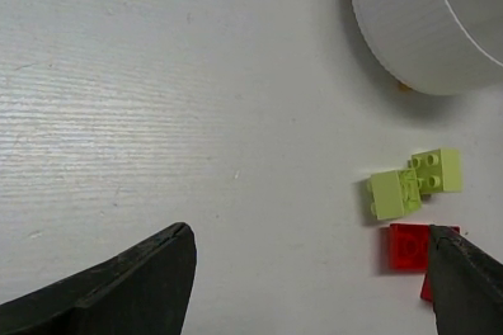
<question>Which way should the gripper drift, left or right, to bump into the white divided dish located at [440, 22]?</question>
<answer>right</answer>
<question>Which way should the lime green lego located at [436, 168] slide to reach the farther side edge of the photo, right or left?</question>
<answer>left</answer>
